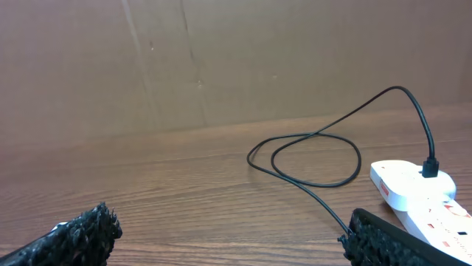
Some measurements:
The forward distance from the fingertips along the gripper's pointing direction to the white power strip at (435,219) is 0.128 meters.
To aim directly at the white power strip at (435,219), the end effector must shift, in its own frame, down.
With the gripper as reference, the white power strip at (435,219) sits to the right.
